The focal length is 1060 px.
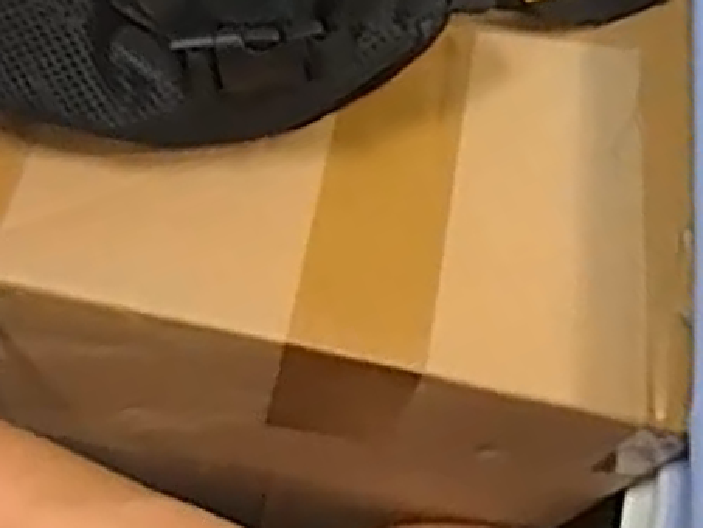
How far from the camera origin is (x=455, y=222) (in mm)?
457

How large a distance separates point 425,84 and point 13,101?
0.619 feet

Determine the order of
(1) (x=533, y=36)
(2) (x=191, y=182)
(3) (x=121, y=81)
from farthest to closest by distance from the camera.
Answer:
(1) (x=533, y=36), (2) (x=191, y=182), (3) (x=121, y=81)

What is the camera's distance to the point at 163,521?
0.318m

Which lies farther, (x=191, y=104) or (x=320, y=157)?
(x=320, y=157)

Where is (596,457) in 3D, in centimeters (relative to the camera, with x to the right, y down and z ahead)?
(9.9, 7.9, 48.3)

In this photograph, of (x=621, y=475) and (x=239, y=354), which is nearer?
(x=239, y=354)

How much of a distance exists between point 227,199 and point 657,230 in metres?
0.177

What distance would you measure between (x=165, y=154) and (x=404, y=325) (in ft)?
0.411

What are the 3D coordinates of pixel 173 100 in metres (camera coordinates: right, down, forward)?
(-0.071, -0.065, 0.413)

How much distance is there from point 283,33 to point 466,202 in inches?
4.73

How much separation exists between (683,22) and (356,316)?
21.1 cm

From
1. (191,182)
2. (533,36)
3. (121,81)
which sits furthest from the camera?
(533,36)

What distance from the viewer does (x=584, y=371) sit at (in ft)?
1.437

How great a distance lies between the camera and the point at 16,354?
473 millimetres

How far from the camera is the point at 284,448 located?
51.8 centimetres

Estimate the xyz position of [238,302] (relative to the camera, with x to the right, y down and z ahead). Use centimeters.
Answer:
(-4.6, 1.5, 42.9)

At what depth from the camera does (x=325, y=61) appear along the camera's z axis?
0.421 metres

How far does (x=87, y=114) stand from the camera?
1.365 feet

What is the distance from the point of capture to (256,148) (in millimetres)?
463

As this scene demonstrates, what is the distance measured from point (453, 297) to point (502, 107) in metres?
0.098

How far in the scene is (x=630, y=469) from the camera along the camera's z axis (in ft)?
1.632

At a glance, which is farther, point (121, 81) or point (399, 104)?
point (399, 104)
